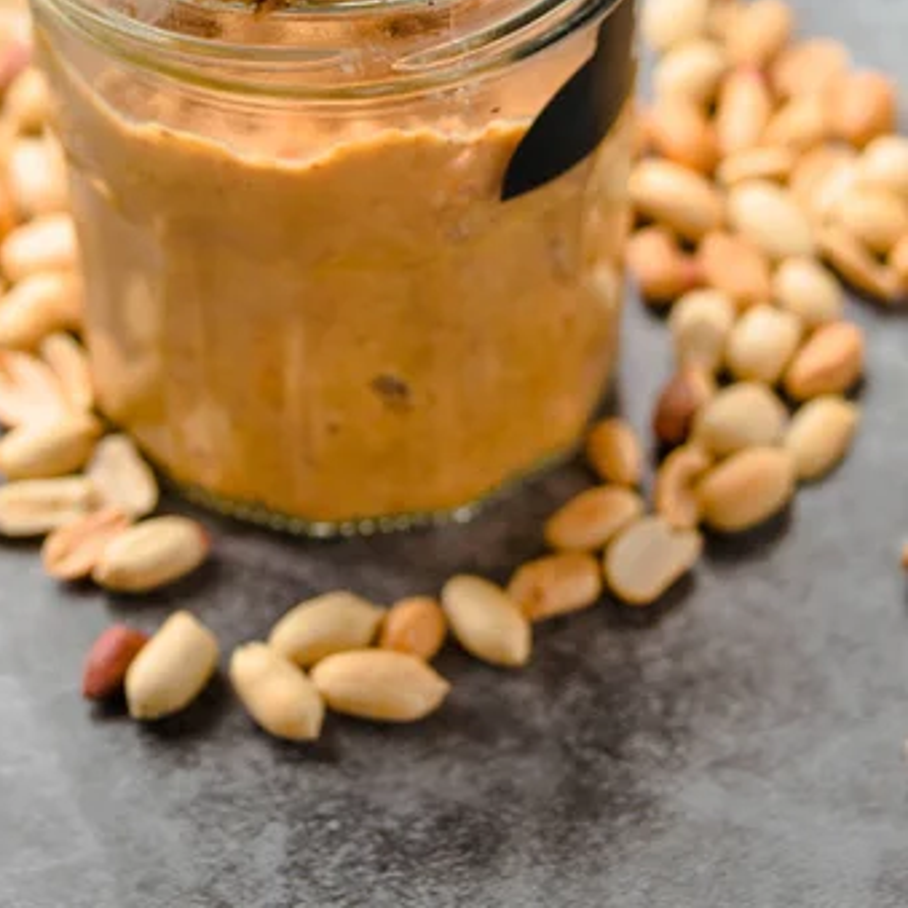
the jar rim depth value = 0.373 m
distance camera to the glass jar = 0.386 m
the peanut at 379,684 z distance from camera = 0.406 m
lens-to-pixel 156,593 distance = 0.422 m
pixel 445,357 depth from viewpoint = 0.409 m
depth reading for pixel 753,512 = 0.426 m
